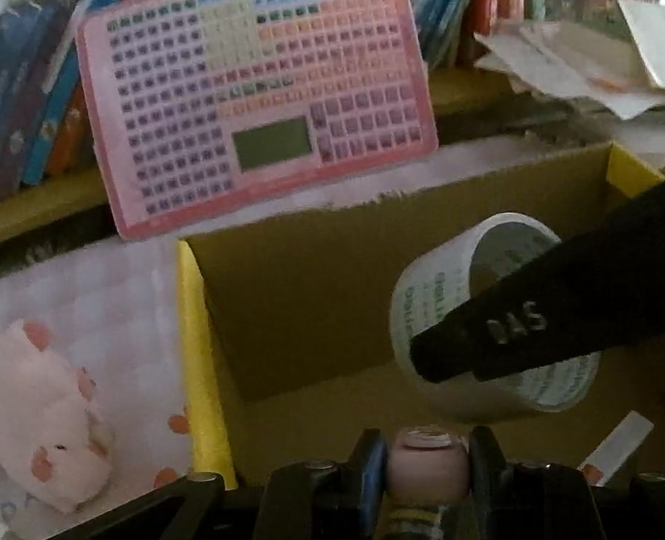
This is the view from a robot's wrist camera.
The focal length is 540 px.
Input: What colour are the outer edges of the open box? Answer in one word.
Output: Yellow
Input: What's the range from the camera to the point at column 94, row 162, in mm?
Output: Looks like 517 millimeters.
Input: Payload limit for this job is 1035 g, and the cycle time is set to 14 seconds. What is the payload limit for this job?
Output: 1035 g
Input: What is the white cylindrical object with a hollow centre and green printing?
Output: A roll of tape
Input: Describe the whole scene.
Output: An open cardboard box sits on a pale checked surface, with a roll of tape inside it and dark gripper parts in front. A pink plush toy lies to the left of the box. Behind it are a pink board covered in small squares, some books and loose papers.
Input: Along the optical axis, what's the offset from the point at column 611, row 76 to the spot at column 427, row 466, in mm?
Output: I'd say -289 millimeters.
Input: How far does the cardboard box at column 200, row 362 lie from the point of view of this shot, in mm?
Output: Roughly 179 millimeters.
